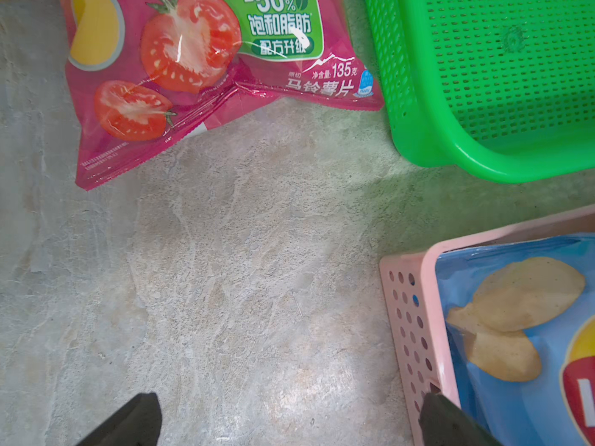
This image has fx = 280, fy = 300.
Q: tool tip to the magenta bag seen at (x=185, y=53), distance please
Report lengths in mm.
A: 163 millimeters
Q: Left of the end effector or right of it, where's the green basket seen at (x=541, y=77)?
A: right
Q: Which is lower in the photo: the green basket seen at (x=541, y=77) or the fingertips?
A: the fingertips
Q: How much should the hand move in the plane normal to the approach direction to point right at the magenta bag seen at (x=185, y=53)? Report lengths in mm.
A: left by 56 millimeters and up by 103 millimeters
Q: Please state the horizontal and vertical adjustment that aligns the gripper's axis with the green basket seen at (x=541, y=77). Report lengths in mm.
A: right by 263 millimeters and up by 97 millimeters
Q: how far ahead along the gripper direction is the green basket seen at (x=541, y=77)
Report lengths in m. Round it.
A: 0.28 meters
